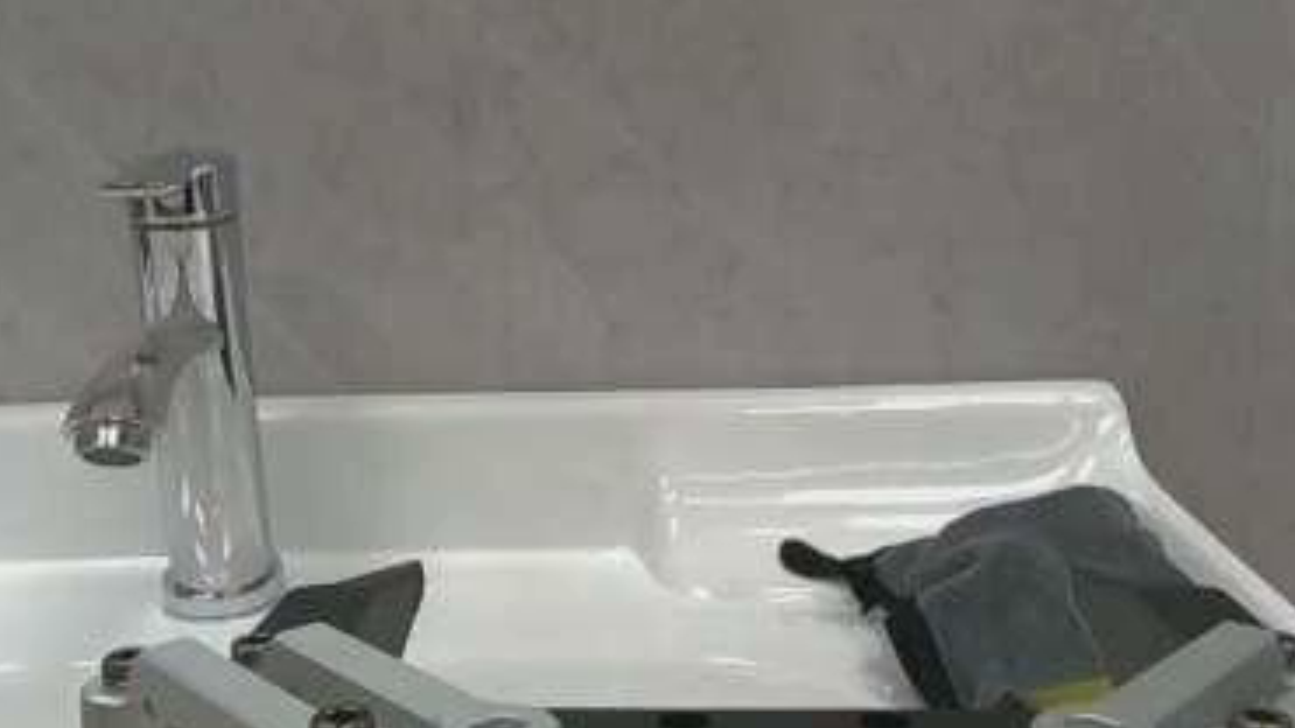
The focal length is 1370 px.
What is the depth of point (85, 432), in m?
0.444
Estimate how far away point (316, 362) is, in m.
0.630
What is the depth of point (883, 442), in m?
0.621
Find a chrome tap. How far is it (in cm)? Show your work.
Pixel: (204, 474)
Opposite edges: (135, 162), (185, 614)
Span in pixels = √((185 − 135)² + (614 − 162)²) = 455 px
True span ≈ 18.9 cm
Distance = focal length × true span / span in pixels = 1370 × 18.9 / 455 = 56.9 cm
